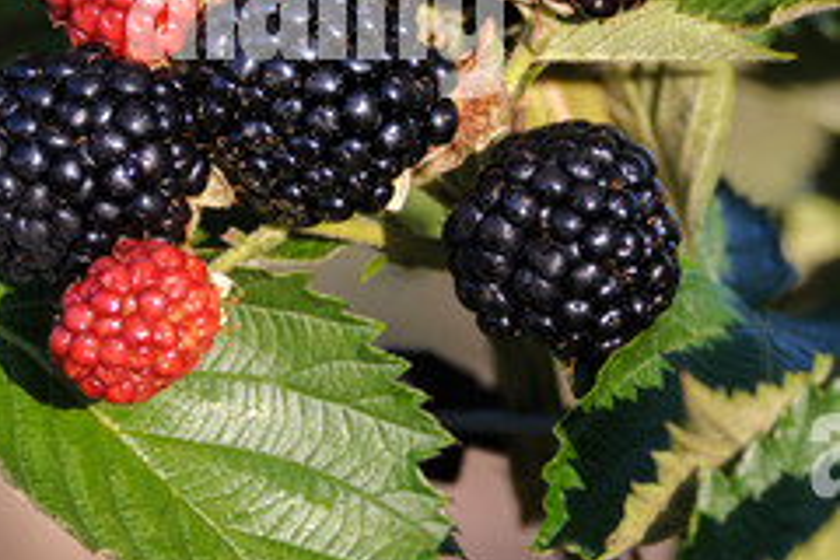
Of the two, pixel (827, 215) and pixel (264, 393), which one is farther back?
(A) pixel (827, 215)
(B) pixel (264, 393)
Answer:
(A)
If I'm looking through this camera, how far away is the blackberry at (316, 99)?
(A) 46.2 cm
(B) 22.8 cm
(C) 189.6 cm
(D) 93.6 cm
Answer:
(B)
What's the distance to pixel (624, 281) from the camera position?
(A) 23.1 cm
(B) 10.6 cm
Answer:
(A)
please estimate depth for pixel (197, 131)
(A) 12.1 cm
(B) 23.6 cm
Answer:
(B)
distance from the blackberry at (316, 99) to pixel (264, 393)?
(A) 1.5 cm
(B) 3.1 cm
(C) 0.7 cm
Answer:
(B)
